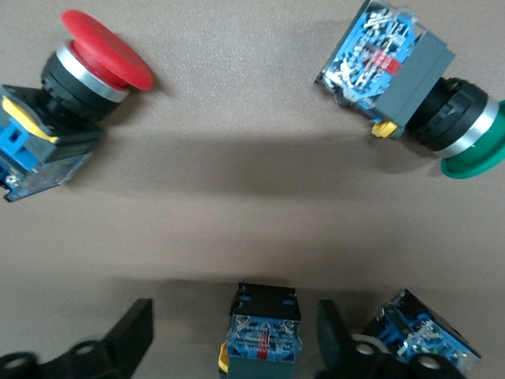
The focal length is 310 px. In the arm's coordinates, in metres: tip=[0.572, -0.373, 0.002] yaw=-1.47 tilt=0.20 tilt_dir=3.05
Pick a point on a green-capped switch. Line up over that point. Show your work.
Green-capped switch: pixel (430, 95)
Spot straight below the gripper: (235, 308)
Offset right in the image ~ 0.082 m
Offset up in the image ~ 0.107 m
Image right, in the arm's axes = (cos(yaw), sin(yaw)) = (cos(-1.47), sin(-1.47)) = (0.101, -0.995)
Image up, in the arm's axes = (-sin(yaw), cos(yaw)) = (0.995, 0.101)
Move = offset right * image right + offset up * image up = 0.082 * (0.101, -0.995) + 0.107 * (0.995, 0.101) = (0.115, -0.071) m
New position = tip + move = (0.572, -0.373) + (0.115, -0.071) = (0.687, -0.444) m
Length of the move = sqrt(0.115**2 + (-0.071)**2) = 0.135 m
Lined up before the move (within 0.02 m)? 0.135 >= 0.02, so no
